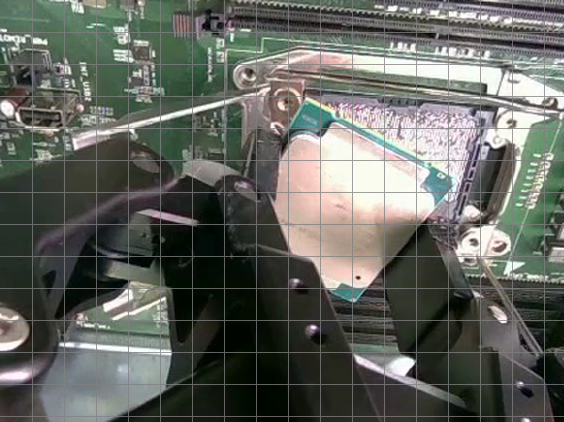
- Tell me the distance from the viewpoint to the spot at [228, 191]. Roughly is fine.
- 116 mm.
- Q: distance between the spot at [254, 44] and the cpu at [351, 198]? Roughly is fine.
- 58 mm.
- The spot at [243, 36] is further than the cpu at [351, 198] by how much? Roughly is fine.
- 23 mm.
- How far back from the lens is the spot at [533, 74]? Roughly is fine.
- 165 mm.
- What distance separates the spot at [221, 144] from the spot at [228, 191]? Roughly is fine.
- 73 mm.
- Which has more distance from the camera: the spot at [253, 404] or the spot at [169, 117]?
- The spot at [169, 117].
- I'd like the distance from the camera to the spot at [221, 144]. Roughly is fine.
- 186 mm.
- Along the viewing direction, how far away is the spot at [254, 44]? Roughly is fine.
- 167 mm.
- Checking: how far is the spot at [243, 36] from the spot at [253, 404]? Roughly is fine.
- 121 mm.
